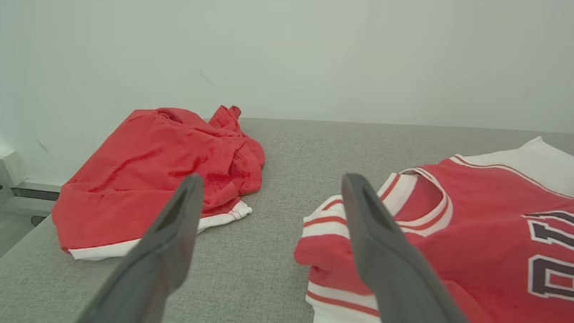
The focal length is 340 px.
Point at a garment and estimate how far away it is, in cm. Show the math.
Location: (163, 146)
Edge pixels: (54, 206), (258, 143)
Apparent span = sqrt((258 - 54)^2 + (206 - 143)^2) = 214 px
Physical span ≈ 21.4 cm
Distance = focal length * physical span / apparent span = 340 * 21.4 / 214 = 34.0 cm
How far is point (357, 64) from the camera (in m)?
0.610
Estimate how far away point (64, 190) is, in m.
0.326
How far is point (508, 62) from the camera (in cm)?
55.6
